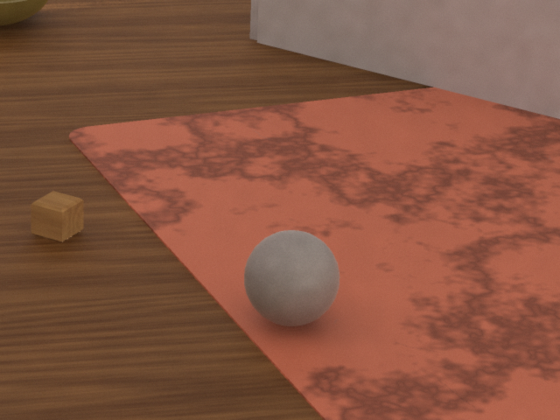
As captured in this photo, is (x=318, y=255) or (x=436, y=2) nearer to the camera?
(x=318, y=255)

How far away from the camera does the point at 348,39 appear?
1.18 metres

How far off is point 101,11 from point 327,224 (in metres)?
0.37

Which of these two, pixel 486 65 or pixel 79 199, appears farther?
pixel 486 65

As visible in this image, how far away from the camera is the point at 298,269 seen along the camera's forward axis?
82.6 cm

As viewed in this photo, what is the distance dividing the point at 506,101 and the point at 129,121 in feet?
0.74

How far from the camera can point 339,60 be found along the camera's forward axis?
1.19 metres

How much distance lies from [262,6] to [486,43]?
0.16 meters

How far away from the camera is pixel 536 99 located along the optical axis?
111.7 cm

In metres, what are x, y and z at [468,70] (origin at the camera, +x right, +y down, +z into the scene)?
(0.113, -0.084, 1.137)

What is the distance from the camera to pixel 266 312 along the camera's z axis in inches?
32.93

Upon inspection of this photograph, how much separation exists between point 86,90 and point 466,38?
228mm

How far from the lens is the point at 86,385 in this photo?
0.79 m

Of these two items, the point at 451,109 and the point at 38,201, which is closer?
the point at 38,201

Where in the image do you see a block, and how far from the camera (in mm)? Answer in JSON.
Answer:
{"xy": [57, 216], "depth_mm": 918}

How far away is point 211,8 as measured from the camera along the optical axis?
50.55 inches

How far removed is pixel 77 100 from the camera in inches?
43.65

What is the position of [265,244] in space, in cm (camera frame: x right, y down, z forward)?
(-0.6, 1.5, 83.7)
